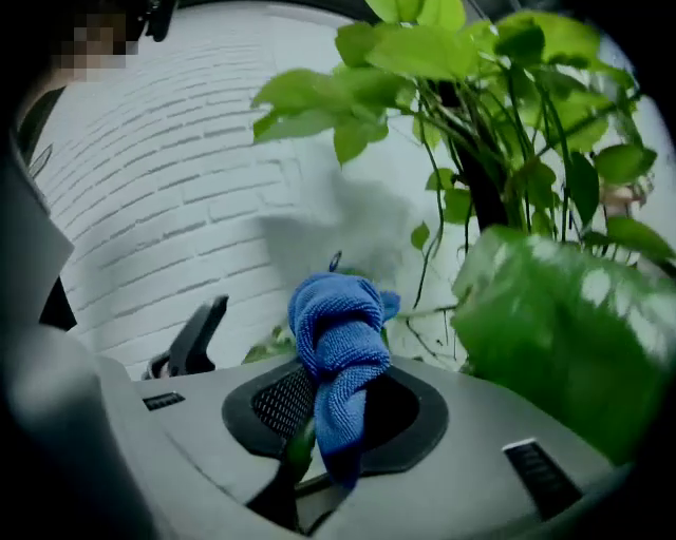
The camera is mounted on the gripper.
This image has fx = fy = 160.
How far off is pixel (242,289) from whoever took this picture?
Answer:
14.0 inches, roughly.
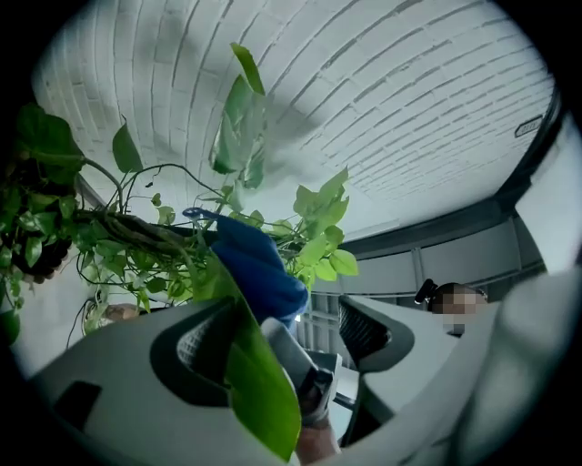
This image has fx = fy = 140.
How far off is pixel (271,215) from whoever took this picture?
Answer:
42.2 inches, roughly.
